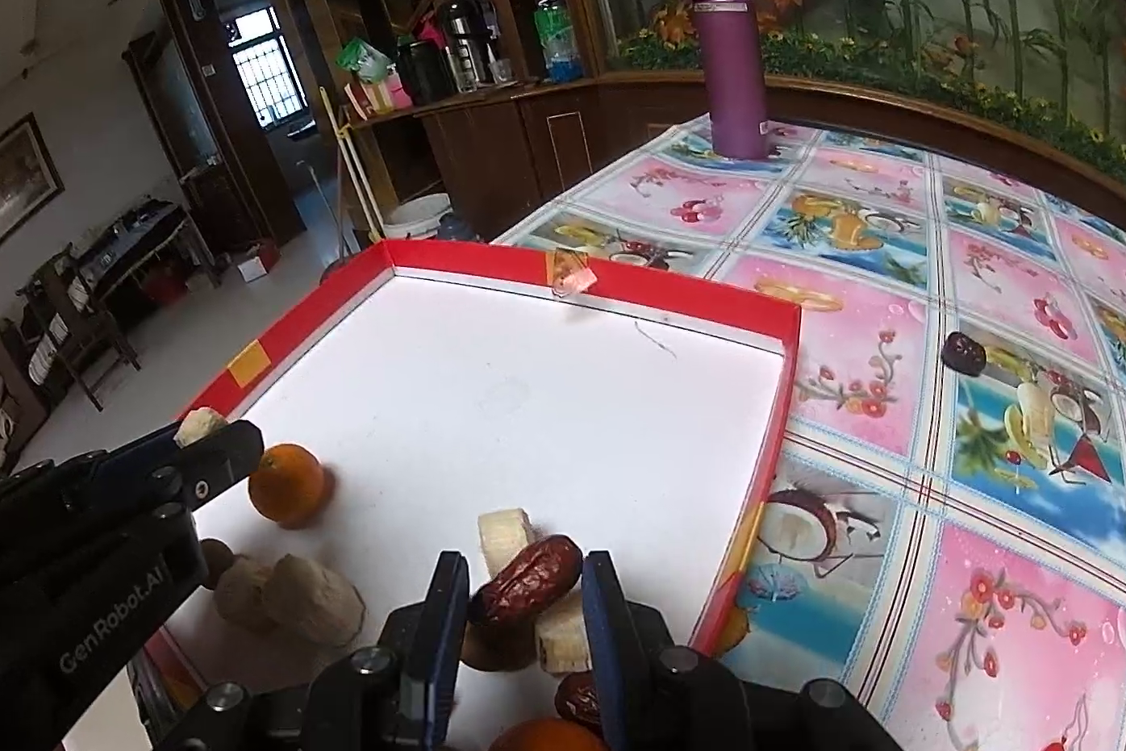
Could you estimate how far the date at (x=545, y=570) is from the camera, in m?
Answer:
I'd estimate 0.118m.
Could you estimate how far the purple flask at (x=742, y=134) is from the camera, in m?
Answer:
I'd estimate 0.392m.
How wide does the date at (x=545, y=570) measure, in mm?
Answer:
The date at (x=545, y=570): about 14mm.
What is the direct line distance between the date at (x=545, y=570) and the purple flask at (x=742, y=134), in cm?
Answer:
Somewhere around 48.1cm.
